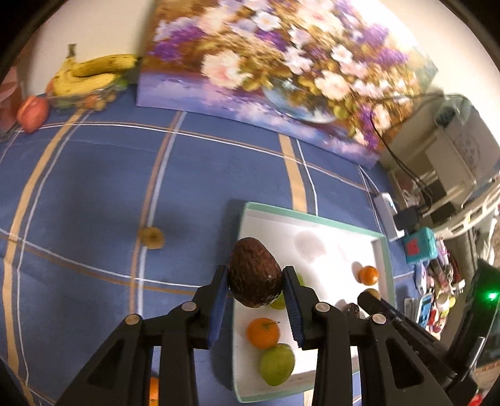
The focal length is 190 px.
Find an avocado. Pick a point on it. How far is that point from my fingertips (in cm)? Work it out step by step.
Where the fingertips would meet: at (252, 269), depth ≈ 13.1 cm
Avocado: at (254, 273), depth ≈ 10.5 cm
Ahead = object depth - fingertip depth = 10.5 - 13.1 = -2.6 cm
Right of the fingertips ≈ 0.1 cm
Down from the fingertips ≈ -0.4 cm
Distance = sqrt(ahead^2 + right^2 + down^2) = sqrt((-2.6)^2 + 0.1^2 + (-0.4)^2) = 2.6 cm
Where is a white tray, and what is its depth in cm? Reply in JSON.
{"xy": [340, 225], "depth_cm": 27.5}
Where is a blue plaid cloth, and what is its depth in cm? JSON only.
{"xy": [93, 187], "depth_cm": 18.2}
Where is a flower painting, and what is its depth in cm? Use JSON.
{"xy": [281, 62], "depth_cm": 24.1}
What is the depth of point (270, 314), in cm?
20.4
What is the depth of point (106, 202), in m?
0.184
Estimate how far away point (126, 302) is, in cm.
15.4
